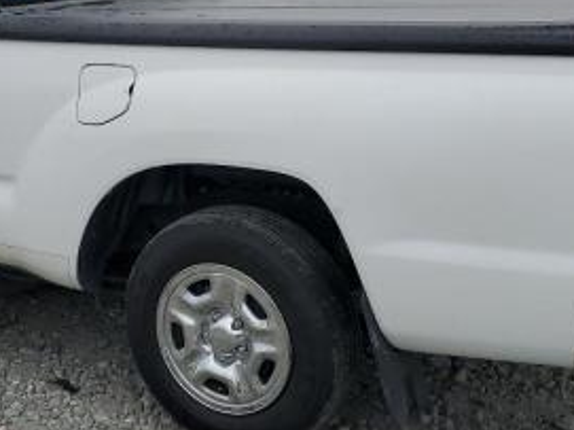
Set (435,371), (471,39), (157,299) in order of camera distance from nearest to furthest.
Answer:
(471,39)
(157,299)
(435,371)

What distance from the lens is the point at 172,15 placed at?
11.4 feet

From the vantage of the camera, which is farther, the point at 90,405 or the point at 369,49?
the point at 90,405

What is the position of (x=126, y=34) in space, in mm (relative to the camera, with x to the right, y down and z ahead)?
(-504, -565, 3301)

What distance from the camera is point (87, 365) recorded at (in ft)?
13.9

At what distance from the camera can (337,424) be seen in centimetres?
377

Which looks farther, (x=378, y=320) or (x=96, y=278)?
(x=96, y=278)

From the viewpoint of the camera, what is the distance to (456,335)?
3049mm

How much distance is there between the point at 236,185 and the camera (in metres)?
3.54

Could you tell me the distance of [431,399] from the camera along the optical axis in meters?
3.96

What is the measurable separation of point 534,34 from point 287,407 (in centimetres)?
135

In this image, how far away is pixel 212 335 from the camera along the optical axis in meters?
3.43

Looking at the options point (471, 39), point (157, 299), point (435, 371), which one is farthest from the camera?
point (435, 371)

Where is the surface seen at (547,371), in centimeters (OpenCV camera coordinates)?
(96, 58, 417)

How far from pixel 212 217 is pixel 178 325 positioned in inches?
15.5

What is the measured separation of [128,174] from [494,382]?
1.62m

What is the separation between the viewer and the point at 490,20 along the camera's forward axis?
116 inches

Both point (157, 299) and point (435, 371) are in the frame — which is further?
point (435, 371)

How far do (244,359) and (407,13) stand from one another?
3.88 feet

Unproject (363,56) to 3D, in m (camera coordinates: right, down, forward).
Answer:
(0.21, -0.44, 2.99)

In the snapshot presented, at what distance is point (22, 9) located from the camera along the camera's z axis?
3.82 m

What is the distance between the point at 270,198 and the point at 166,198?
14.1 inches

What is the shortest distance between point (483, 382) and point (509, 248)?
129cm
